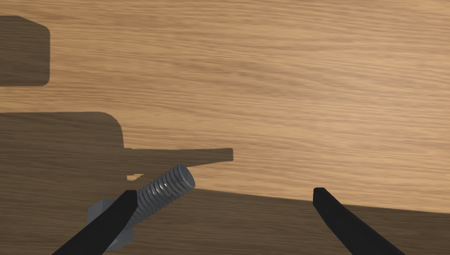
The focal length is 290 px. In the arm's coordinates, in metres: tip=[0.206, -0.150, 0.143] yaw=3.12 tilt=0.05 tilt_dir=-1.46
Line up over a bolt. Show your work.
Bolt: pixel (148, 201)
Where the gripper would land: (225, 157)
Gap right in the image: about -0.052 m
Gap up in the image: about -0.023 m
Image right, in the arm's axes = (cos(yaw), sin(yaw)) = (cos(3.12), sin(3.12)) = (-1.000, 0.022)
Image up, in the arm's axes = (-sin(yaw), cos(yaw)) = (-0.022, -1.000)
Move = gap right * image right + gap up * image up = -0.052 * (-1.000, 0.022) + (-0.023) * (-0.022, -1.000) = (0.053, 0.022) m
New position = tip + move = (0.206, -0.150) + (0.053, 0.022) = (0.259, -0.128) m
Distance to move = sqrt(0.053^2 + 0.022^2) = 0.057 m
Lined up already (within 0.02 m)? 0.057 >= 0.02, so no
